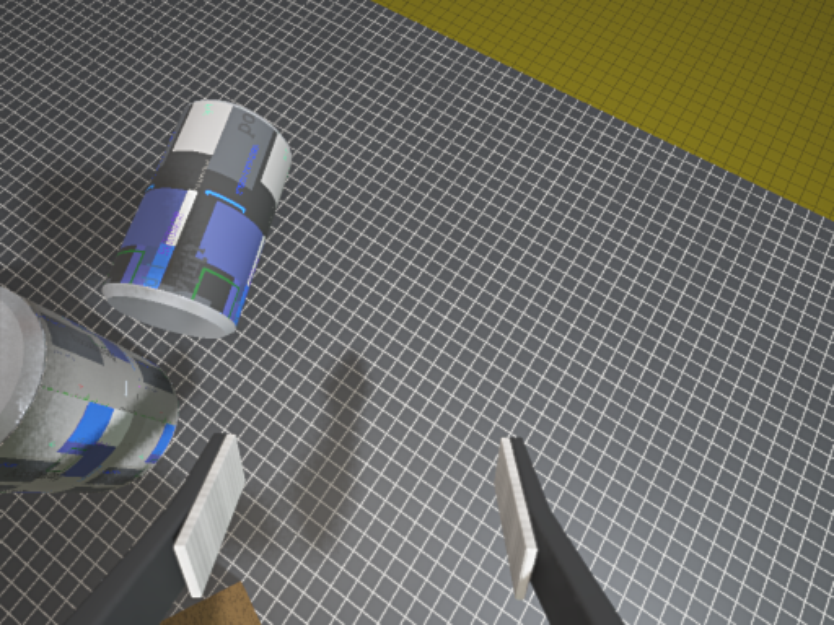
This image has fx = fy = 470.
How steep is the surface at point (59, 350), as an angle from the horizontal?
90 degrees
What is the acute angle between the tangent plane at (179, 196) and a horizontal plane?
2 degrees
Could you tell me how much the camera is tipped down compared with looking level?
69 degrees
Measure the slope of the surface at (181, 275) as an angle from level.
28 degrees
